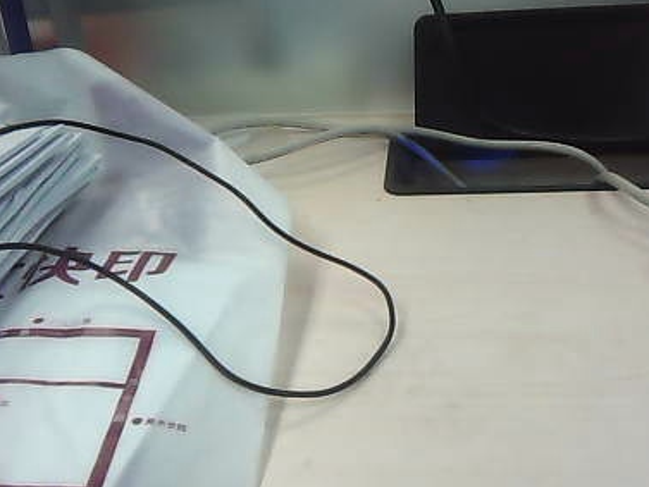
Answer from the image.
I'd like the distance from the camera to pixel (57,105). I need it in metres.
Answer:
0.487 m, roughly.
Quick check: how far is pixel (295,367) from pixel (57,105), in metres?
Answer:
About 0.239 m.
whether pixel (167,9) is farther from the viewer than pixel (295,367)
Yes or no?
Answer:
Yes.
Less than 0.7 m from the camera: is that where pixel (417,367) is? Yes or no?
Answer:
Yes.
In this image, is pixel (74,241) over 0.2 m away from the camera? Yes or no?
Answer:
Yes.
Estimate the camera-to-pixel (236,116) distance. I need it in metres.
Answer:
About 0.655 m.
